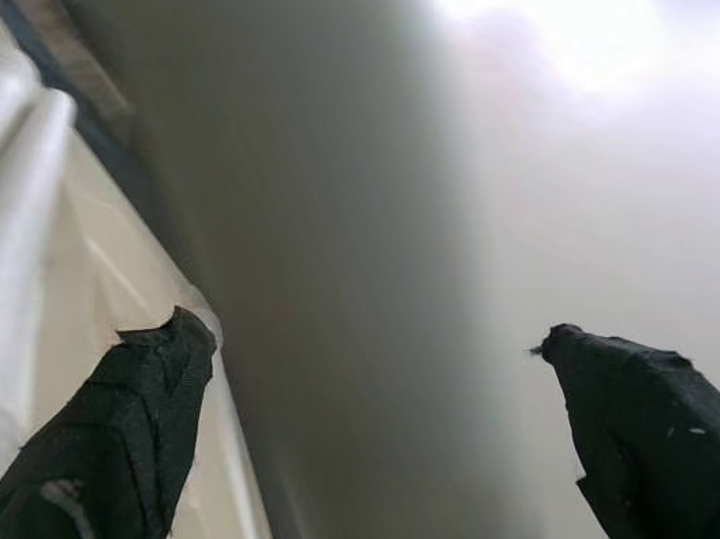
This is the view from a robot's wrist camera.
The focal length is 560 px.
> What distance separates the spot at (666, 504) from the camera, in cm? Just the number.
7.2
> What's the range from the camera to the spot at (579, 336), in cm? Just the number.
9.7
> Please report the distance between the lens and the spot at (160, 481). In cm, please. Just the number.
7.5
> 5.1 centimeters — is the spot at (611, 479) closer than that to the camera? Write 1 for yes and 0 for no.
0
